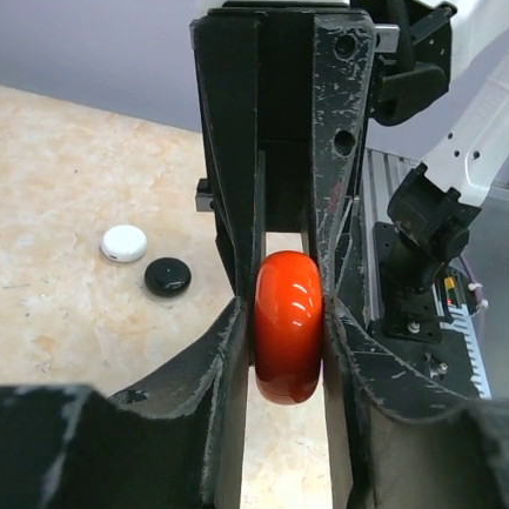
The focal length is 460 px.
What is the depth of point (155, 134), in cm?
70.7
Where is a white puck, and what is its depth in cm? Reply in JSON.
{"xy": [124, 242], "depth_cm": 50.5}
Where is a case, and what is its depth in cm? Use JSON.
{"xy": [288, 326], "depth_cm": 12.6}
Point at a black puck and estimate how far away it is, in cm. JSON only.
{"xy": [168, 275], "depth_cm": 48.4}
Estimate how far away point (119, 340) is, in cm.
43.7
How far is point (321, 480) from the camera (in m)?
0.385
